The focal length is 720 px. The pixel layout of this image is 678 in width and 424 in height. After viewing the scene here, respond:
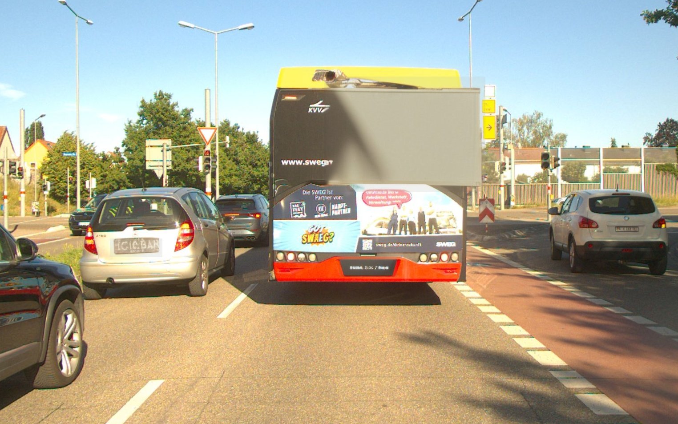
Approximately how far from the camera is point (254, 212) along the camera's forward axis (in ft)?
63.7

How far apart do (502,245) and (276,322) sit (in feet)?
43.1

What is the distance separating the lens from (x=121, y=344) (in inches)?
298

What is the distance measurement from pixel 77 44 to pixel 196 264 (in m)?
38.7

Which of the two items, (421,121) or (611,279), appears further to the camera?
(611,279)

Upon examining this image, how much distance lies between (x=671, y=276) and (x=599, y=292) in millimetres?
2947

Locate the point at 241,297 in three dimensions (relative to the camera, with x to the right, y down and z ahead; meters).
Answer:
(-1.40, 1.19, 10.53)

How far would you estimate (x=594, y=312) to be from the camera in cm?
914

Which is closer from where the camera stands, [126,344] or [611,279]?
[126,344]

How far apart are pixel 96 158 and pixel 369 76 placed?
66216mm

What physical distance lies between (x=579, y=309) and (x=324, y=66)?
14.8ft

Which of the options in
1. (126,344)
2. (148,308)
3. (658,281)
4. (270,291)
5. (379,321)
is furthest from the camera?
(658,281)

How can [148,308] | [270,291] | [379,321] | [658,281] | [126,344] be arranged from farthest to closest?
1. [658,281]
2. [270,291]
3. [148,308]
4. [379,321]
5. [126,344]

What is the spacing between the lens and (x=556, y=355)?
6.65 metres

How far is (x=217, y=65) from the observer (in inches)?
1300

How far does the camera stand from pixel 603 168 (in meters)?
77.4

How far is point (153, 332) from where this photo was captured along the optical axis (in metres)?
8.19

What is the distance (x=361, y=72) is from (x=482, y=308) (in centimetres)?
336

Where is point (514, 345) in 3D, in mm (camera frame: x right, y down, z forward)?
(1763, 1280, 7201)

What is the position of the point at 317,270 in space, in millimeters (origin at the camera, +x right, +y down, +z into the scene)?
(-270, 706, 9100)

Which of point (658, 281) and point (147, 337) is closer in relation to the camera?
point (147, 337)

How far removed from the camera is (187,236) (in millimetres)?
10504

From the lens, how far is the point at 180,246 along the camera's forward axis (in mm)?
10466
